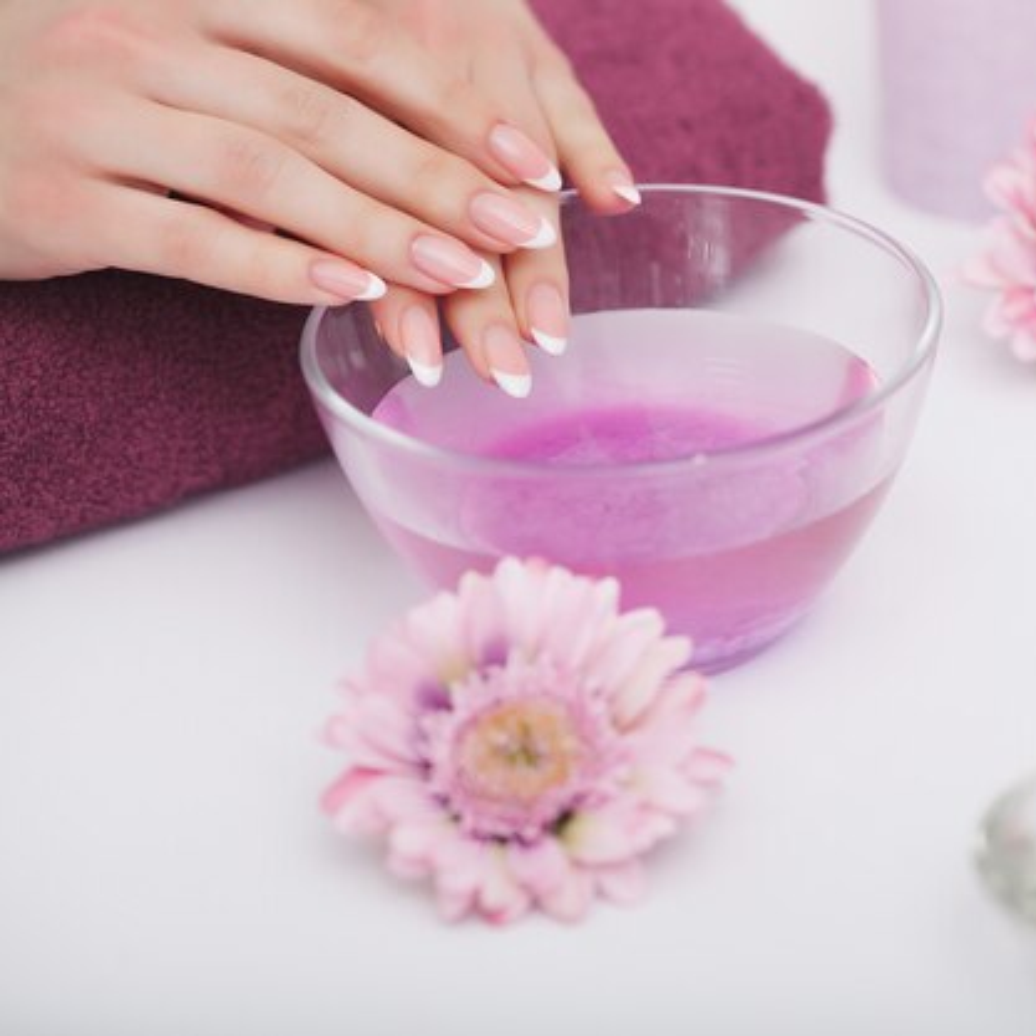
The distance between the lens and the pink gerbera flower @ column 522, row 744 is 84.9 cm.
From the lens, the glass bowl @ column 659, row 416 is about 96.3 cm away.
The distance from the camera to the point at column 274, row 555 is 98.9 cm.
